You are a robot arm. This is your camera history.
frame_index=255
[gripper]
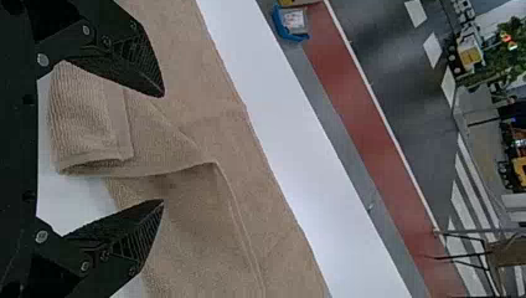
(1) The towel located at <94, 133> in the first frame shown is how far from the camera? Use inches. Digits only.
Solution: 9.4
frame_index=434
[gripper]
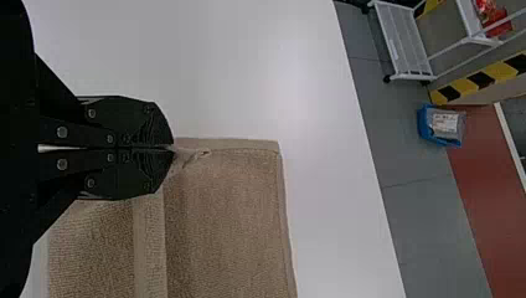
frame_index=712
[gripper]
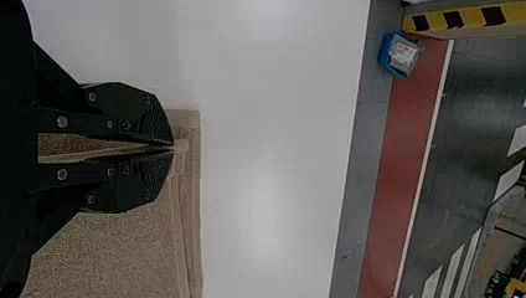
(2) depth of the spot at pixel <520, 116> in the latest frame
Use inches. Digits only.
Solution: 193.3
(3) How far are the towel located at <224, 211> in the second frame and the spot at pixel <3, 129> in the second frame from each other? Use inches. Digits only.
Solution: 7.8
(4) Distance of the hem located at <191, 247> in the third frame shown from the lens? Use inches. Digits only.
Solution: 10.3
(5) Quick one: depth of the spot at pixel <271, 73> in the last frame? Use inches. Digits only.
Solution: 11.5
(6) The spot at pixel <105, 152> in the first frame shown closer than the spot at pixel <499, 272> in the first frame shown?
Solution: Yes
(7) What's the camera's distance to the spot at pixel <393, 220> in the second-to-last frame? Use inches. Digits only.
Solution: 56.5
